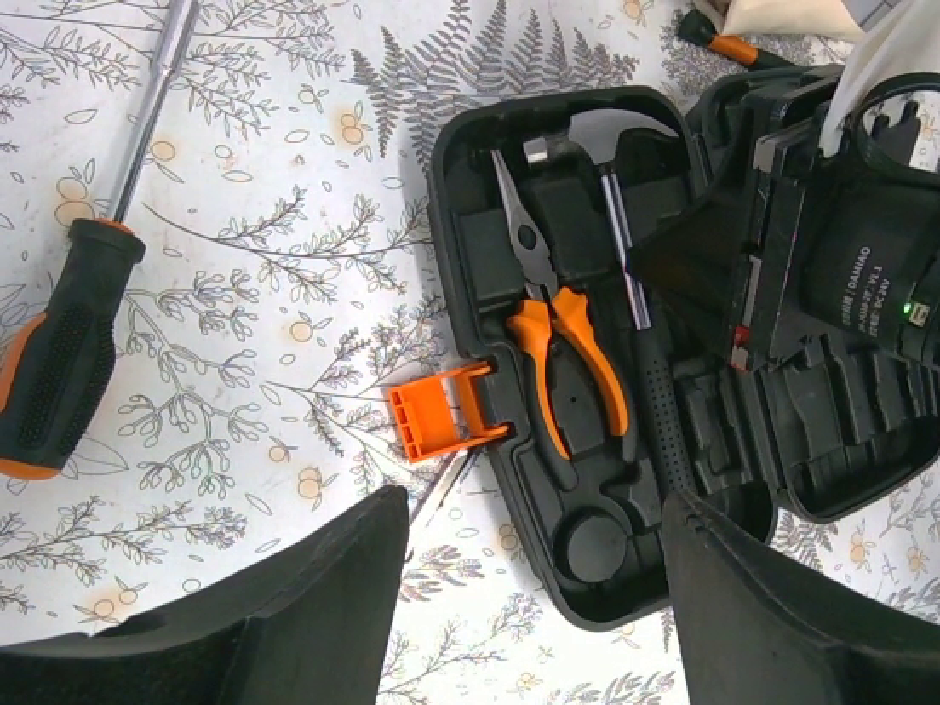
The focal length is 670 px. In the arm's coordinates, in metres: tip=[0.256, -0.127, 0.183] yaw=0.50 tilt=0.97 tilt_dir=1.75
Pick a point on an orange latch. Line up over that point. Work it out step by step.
Orange latch: pixel (429, 433)
Spot straight below the gripper: (380, 465)
Gap right in the picture ≈ 0.021 m
Gap up in the picture ≈ 0.015 m
Picture right, in the arm's axes = (cos(yaw), sin(yaw)) = (cos(0.50), sin(0.50)) = (0.878, 0.479)
Picture up, in the arm's axes = (-sin(yaw), cos(yaw)) = (-0.479, 0.878)
Move = gap right × picture right + gap up × picture up = 0.021 × (0.878, 0.479) + 0.015 × (-0.479, 0.878) = (0.011, 0.023) m
Target = tip + move = (0.256, -0.127) + (0.011, 0.023) = (0.267, -0.104) m
Distance to move = √(0.011² + 0.023²) = 0.025 m
Already lined up (within 0.02 m)? 0.025 ≥ 0.02, so no
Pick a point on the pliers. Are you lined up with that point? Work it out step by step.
Pliers: pixel (554, 305)
Spot straight below the gripper: (380, 465)
Gap right in the picture ≈ 0.075 m
Gap up in the picture ≈ 0.075 m
Picture right, in the arm's axes = (cos(yaw), sin(yaw)) = (cos(0.50), sin(0.50)) = (0.878, 0.479)
Picture up, in the arm's axes = (-sin(yaw), cos(yaw)) = (-0.479, 0.878)
Move = gap right × picture right + gap up × picture up = 0.075 × (0.878, 0.479) + 0.075 × (-0.479, 0.878) = (0.030, 0.102) m
Target = tip + move = (0.256, -0.127) + (0.030, 0.102) = (0.286, -0.025) m
Distance to move = √(0.030² + 0.102²) = 0.106 m
Lined up (within 0.02 m)? 0.106 ≥ 0.02, so no
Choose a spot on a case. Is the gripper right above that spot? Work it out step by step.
Case: pixel (819, 435)
Spot straight below the gripper: (380, 465)
Gap right in the picture ≈ 0.258 m
Gap up in the picture ≈ 0.014 m
Picture right, in the arm's axes = (cos(yaw), sin(yaw)) = (cos(0.50), sin(0.50)) = (0.878, 0.479)
Picture up, in the arm's axes = (-sin(yaw), cos(yaw)) = (-0.479, 0.878)
Move = gap right × picture right + gap up × picture up = 0.258 × (0.878, 0.479) + 0.014 × (-0.479, 0.878) = (0.220, 0.136) m
Target = tip + move = (0.256, -0.127) + (0.220, 0.136) = (0.476, 0.009) m
Distance to move = √(0.220² + 0.136²) = 0.259 m
Lined up (within 0.02 m)? 0.259 ≥ 0.02, so no
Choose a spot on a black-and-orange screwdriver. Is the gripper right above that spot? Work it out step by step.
Black-and-orange screwdriver: pixel (58, 366)
Spot straight below the gripper: (380, 465)
Gap right in the picture ≈ -0.119 m
Gap up in the picture ≈ 0.037 m
Picture right, in the arm's axes = (cos(yaw), sin(yaw)) = (cos(0.50), sin(0.50)) = (0.878, 0.479)
Picture up, in the arm's axes = (-sin(yaw), cos(yaw)) = (-0.479, 0.878)
Move = gap right × picture right + gap up × picture up = -0.119 × (0.878, 0.479) + 0.037 × (-0.479, 0.878) = (-0.122, -0.025) m
Target = tip + move = (0.256, -0.127) + (-0.122, -0.025) = (0.134, -0.152) m
Distance to move = √((-0.122)² + (-0.025)²) = 0.125 m
Lined up (within 0.02 m)? 0.125 ≥ 0.02, so no
